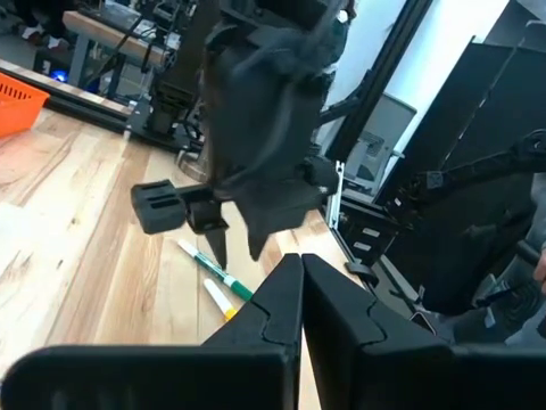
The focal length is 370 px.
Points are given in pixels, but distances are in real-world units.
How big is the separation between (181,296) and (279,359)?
0.371m

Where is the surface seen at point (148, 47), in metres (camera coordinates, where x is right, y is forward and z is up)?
(-0.588, 1.729, 0.742)

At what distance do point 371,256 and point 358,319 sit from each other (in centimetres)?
88.2

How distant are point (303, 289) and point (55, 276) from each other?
32.8cm

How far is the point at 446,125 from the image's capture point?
261.2cm

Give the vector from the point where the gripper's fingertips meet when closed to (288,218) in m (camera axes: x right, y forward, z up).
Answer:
(0.002, 0.160, 0.010)

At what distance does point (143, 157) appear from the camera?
2.109 feet

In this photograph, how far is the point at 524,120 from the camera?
209.7 cm

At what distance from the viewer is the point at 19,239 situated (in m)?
0.353

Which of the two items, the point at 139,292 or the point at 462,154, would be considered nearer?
the point at 139,292

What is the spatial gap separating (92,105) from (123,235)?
0.390 m

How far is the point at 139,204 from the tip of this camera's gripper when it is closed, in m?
0.218

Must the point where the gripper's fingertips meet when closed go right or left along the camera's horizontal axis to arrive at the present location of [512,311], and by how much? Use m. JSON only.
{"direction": "right", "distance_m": 0.671}

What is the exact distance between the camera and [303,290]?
0.273ft

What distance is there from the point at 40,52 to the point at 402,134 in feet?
7.874

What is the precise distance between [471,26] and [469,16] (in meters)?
0.094

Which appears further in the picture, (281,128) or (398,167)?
(398,167)

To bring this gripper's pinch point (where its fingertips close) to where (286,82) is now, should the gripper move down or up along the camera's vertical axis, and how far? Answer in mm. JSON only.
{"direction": "up", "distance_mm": 85}

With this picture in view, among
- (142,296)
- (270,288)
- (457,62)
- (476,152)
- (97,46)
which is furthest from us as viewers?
(457,62)

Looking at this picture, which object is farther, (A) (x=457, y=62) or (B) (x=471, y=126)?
(A) (x=457, y=62)

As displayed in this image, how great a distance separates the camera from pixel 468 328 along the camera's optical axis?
1131mm

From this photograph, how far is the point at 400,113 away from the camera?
2.536 m

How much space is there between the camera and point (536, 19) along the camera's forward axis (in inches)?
145.31

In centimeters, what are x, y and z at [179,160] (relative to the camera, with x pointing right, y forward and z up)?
(-17.4, 68.2, 8.3)

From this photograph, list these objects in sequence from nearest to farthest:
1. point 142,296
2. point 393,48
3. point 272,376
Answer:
point 272,376
point 142,296
point 393,48

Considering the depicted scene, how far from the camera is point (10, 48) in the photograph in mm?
3243

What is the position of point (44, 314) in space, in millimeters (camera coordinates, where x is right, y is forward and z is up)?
(-185, 294, -89)
